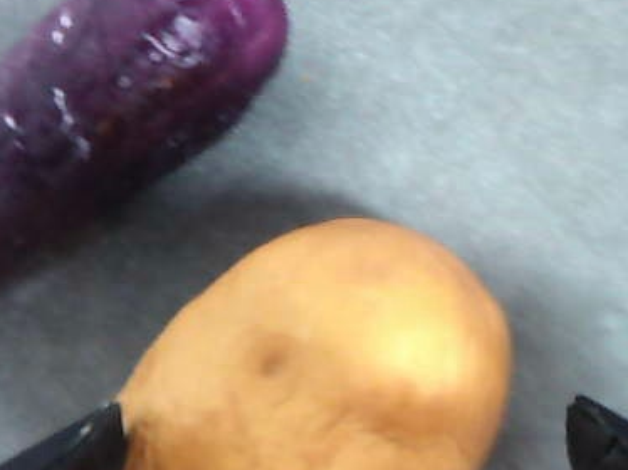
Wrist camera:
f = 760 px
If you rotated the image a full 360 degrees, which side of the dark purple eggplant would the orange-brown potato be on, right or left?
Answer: right
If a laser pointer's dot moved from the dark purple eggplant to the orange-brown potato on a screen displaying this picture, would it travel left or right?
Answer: right
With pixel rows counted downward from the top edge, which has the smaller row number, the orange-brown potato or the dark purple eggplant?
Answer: the dark purple eggplant
